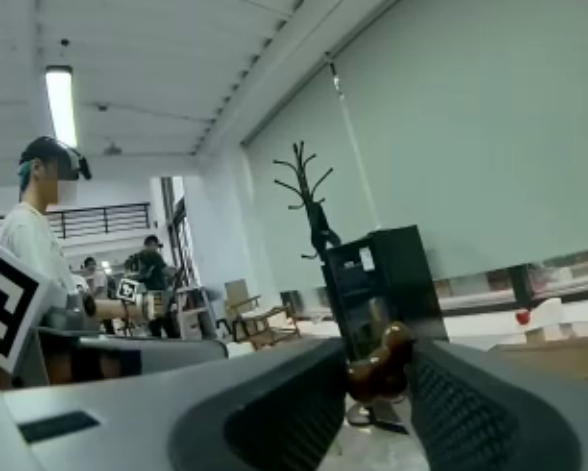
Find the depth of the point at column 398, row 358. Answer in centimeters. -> ~9.7 cm
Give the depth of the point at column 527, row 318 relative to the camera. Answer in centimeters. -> ~112.1 cm
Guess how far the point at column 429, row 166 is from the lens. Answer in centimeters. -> ~157.8 cm
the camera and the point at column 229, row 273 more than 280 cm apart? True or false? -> true
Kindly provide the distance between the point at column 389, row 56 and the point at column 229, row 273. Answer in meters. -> ~3.320 m
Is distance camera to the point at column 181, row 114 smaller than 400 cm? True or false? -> true
